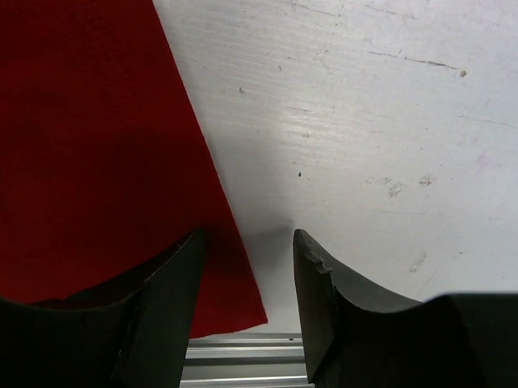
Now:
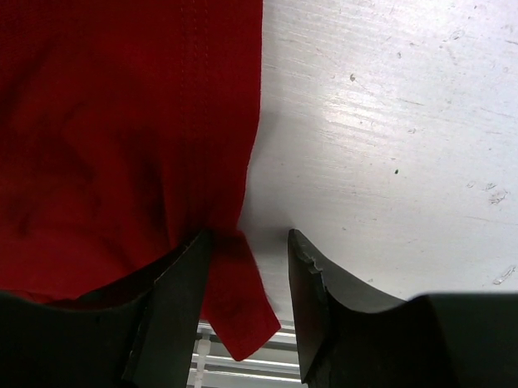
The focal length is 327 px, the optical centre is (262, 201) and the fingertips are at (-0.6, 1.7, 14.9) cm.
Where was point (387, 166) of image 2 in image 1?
[290, 170]
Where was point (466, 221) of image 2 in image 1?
[372, 215]
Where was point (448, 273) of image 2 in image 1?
[368, 266]
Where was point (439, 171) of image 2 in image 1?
[338, 171]
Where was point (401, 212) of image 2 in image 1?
[313, 212]
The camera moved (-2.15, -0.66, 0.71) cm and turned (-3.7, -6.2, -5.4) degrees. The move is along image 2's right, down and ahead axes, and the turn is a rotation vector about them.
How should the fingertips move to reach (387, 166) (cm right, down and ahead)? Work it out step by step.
Same point in image 1: (290, 170)
Lens distortion: small
Corrected for the turn = (290, 170) rotated by (3.7, 6.2, 5.4) degrees = (330, 152)
Parallax in x = 330 - 387 = -57 px
Pixels from centre = 330 - 262 = 68 px
Depth = (focal length · move right - pixels from centre · move ahead) / parallax = (327 · (-2.15) - 68 · 0.71) / (-57) = (-703.05 - 48.28) / (-57) = -751.33 / (-57) = 13.2 cm
Right of the camera = (x - centre x) · depth / focal length = (387 - 262) · 13.2 / 327 = 5.0 cm
Down from the camera = (y - centre y) · depth / focal length = (166 - 201) · 13.2 / 327 = -1.4 cm
From the fingertips = (right, down, depth) - fingertips = (5.0, -1.4, 13.2) - (-0.6, 1.7, 14.9) = (5.6, -3.1, -1.7) cm
Would the fingertips close on that exact spot? no
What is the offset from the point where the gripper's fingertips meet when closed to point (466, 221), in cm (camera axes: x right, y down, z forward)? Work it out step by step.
Same point in image 1: (372, 215)
Lens distortion: small
Corrected for the turn = (372, 215) rotated by (3.7, 6.2, 5.4) degrees = (412, 206)
Parallax in x = 412 - 466 = -54 px
Pixels from centre = 412 - 262 = 150 px
Depth = (focal length · move right - pixels from centre · move ahead) / parallax = (327 · (-2.15) - 150 · 0.71) / (-54) = (-703.05 - 106.5) / (-54) = -809.55 / (-54) = 15.0 cm
Right of the camera = (x - centre x) · depth / focal length = (466 - 262) · 15.0 / 327 = 9.4 cm
Down from the camera = (y - centre y) · depth / focal length = (221 - 201) · 15.0 / 327 = 0.9 cm
From the fingertips = (right, down, depth) - fingertips = (9.4, 0.9, 15.0) - (-0.6, 1.7, 14.9) = (10.0, -0.8, 0.1) cm
Would the fingertips close on that exact spot? no
